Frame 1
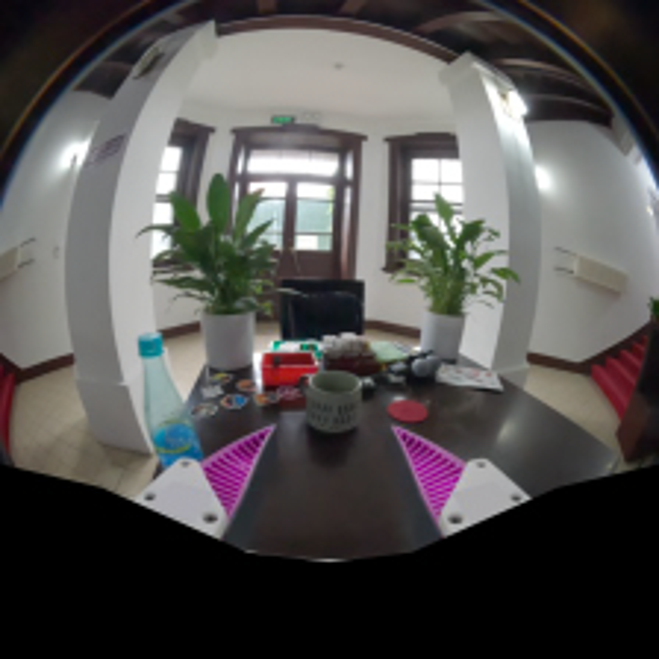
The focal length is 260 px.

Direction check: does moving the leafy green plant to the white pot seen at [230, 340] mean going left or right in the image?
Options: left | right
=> left
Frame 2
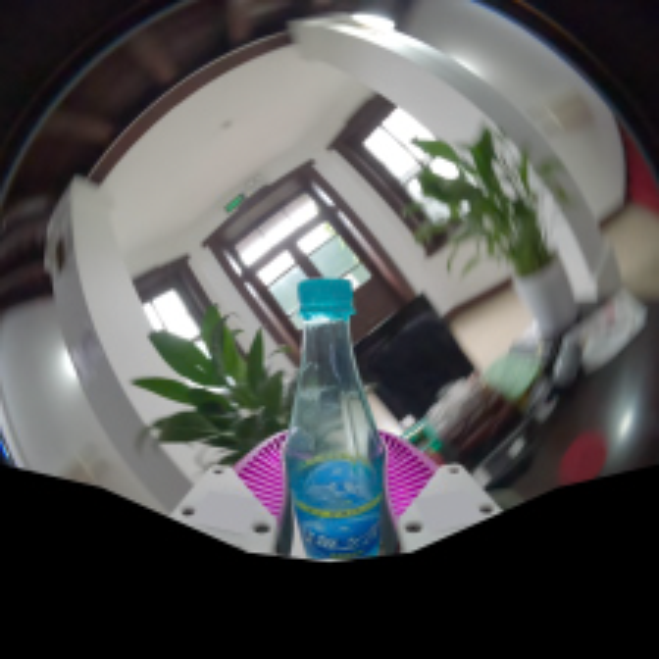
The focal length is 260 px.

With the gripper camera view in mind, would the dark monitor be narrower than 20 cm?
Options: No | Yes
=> No
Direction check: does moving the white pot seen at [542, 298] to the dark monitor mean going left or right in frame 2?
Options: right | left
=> left
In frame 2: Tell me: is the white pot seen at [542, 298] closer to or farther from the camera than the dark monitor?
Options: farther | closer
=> closer
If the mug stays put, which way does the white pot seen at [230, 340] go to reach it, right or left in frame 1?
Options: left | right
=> right
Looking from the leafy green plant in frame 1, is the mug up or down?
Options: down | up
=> down
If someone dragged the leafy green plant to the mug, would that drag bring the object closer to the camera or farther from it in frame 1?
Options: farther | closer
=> closer
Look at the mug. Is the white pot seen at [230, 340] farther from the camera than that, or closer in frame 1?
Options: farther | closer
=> farther
